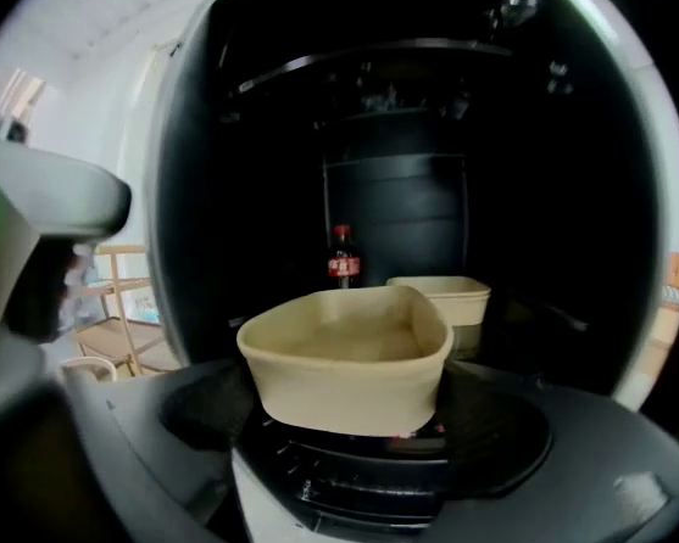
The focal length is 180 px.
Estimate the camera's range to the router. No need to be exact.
not in the image

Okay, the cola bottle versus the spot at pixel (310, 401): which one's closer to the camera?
the spot at pixel (310, 401)

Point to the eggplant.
eggplant not found

